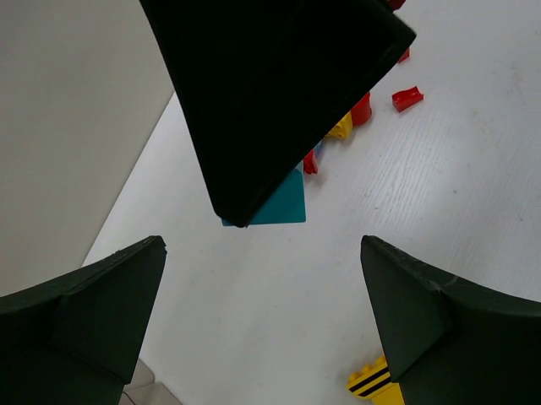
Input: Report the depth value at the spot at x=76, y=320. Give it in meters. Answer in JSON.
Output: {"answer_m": 0.086}
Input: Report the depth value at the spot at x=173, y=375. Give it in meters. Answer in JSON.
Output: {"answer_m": 0.421}
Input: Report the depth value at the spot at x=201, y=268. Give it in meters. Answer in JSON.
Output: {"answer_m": 0.447}
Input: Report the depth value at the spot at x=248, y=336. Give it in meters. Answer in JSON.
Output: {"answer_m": 0.397}
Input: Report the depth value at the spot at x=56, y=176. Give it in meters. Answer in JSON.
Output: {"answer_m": 0.455}
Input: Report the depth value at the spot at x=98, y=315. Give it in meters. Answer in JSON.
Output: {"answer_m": 0.097}
